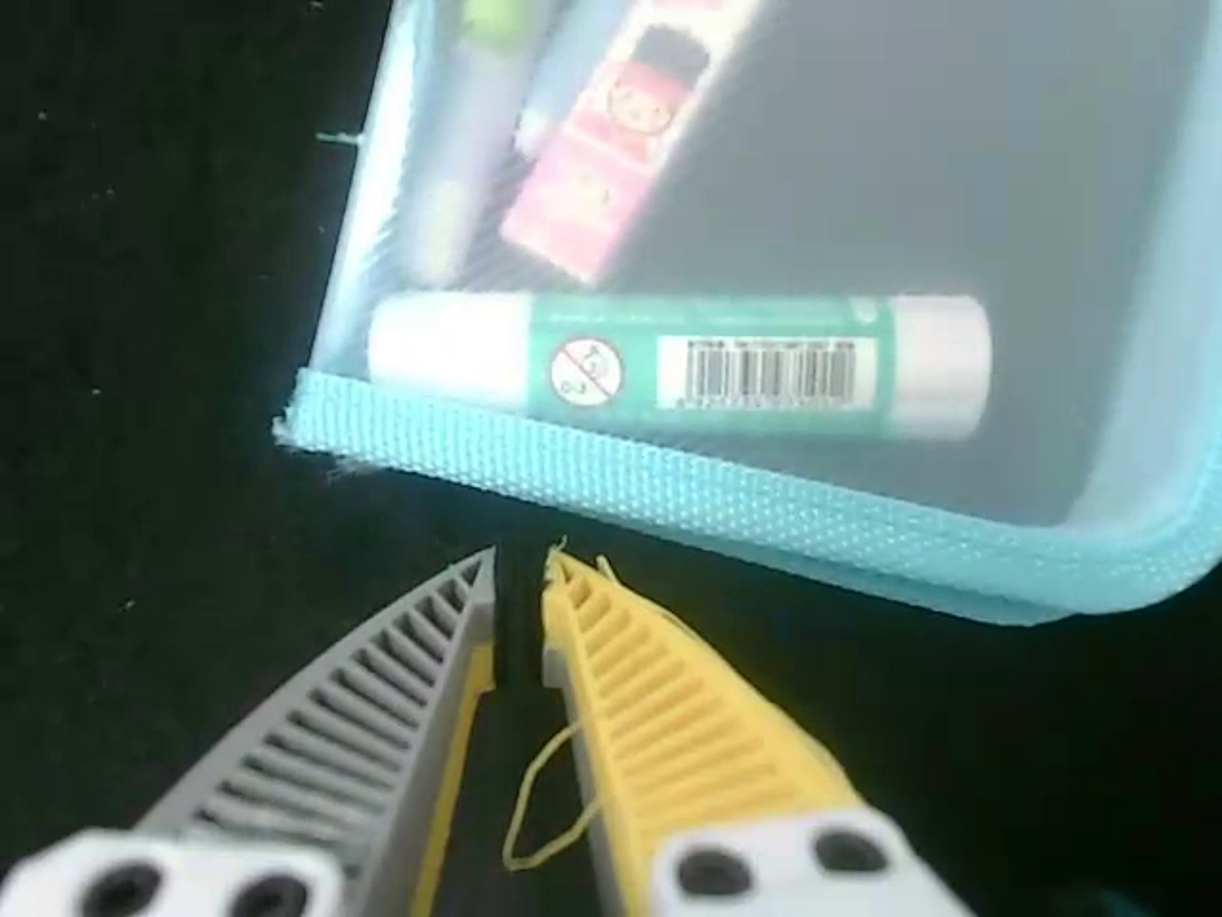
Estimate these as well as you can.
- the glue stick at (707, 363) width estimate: 2 centimetres
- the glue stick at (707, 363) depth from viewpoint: 12 centimetres
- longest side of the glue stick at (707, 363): 9 centimetres
